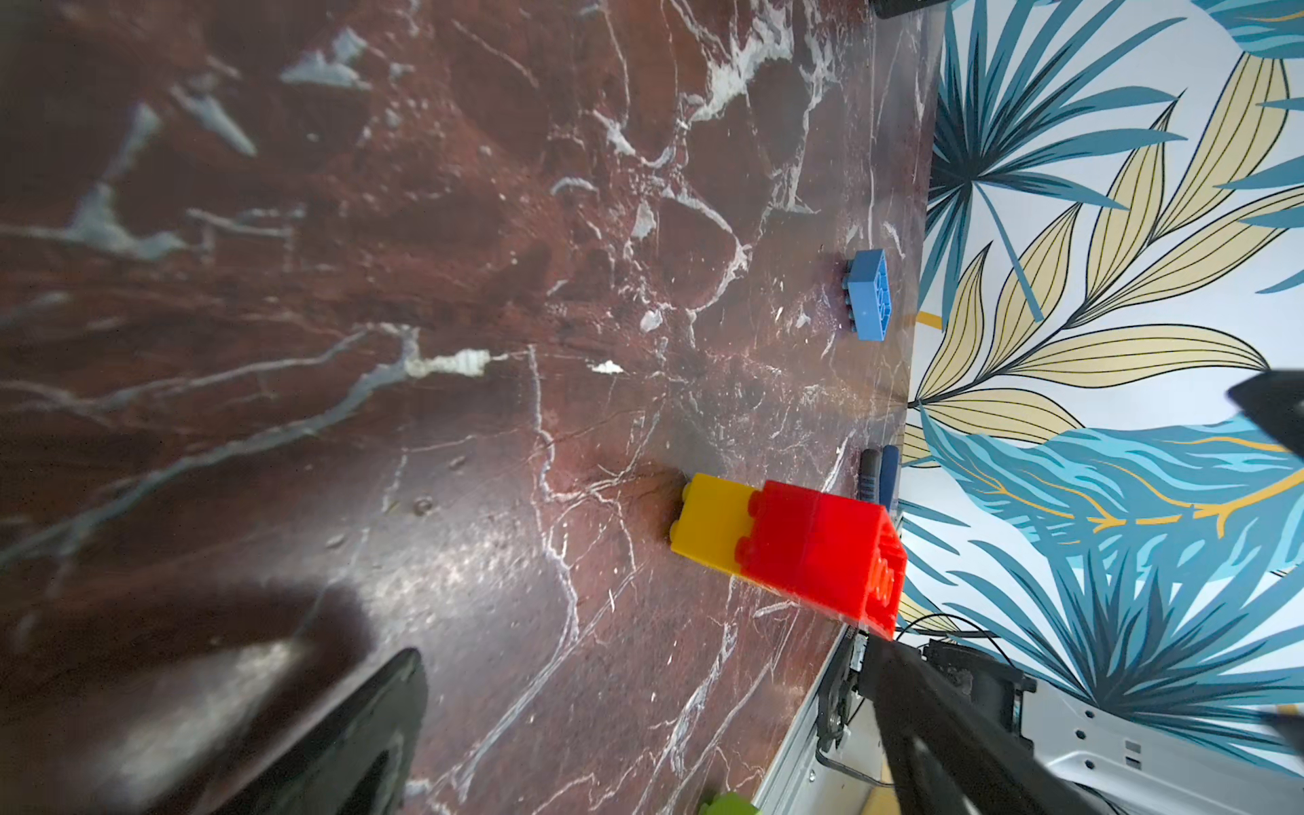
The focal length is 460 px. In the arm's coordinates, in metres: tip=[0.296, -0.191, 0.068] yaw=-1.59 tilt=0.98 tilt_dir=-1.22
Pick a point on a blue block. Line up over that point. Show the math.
Blue block: pixel (866, 278)
Going straight down, the gripper lands at: (497, 583)
Gap right in the picture ≈ 0.304 m
Gap up in the picture ≈ 0.096 m
Picture right, in the arm's axes = (cos(yaw), sin(yaw)) = (cos(-1.59), sin(-1.59)) = (-0.019, -1.000)
Picture up, in the arm's axes = (-sin(yaw), cos(yaw)) = (1.000, -0.019)
Move = gap right * picture right + gap up * picture up = 0.304 * (-0.019, -1.000) + 0.096 * (1.000, -0.019) = (0.090, -0.306) m
Goal = tip + move = (0.296, -0.191) + (0.090, -0.306) = (0.386, -0.497) m
Distance to move = sqrt(0.090^2 + (-0.306)^2) = 0.319 m
Lined up before the move (within 0.02 m)? 0.319 >= 0.02, so no
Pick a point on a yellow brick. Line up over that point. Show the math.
Yellow brick: pixel (713, 521)
Going straight down, the gripper lands at: (497, 583)
Gap right in the picture ≈ 0.082 m
Gap up in the picture ≈ -0.005 m, after correcting for the viewing angle (in raw pixels, the point is above the landing spot)
Picture right, in the arm's axes = (cos(yaw), sin(yaw)) = (cos(-1.59), sin(-1.59)) = (-0.019, -1.000)
Picture up, in the arm's axes = (-sin(yaw), cos(yaw)) = (1.000, -0.019)
Move = gap right * picture right + gap up * picture up = 0.082 * (-0.019, -1.000) + (-0.005) * (1.000, -0.019) = (-0.007, -0.082) m
Goal = tip + move = (0.296, -0.191) + (-0.007, -0.082) = (0.289, -0.273) m
Distance to move = sqrt((-0.007)^2 + (-0.082)^2) = 0.082 m
Lined up before the move (within 0.02 m)? 0.082 >= 0.02, so no
